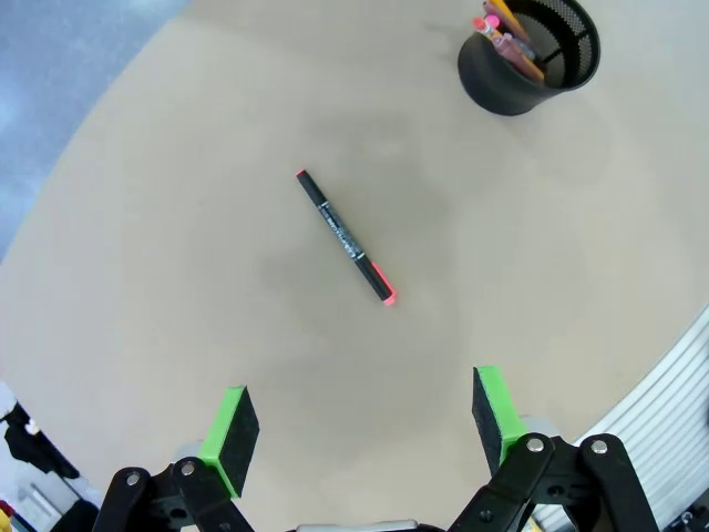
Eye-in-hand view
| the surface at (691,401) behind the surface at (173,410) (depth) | 12.8 centimeters |
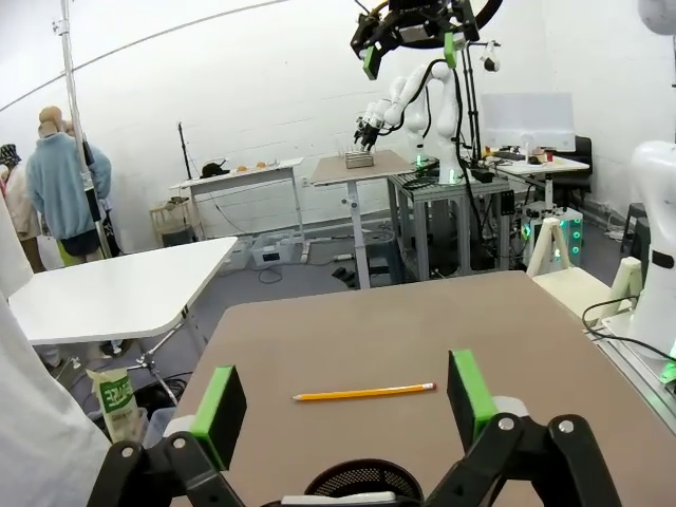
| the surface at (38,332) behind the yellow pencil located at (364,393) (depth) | 27.6 centimeters |
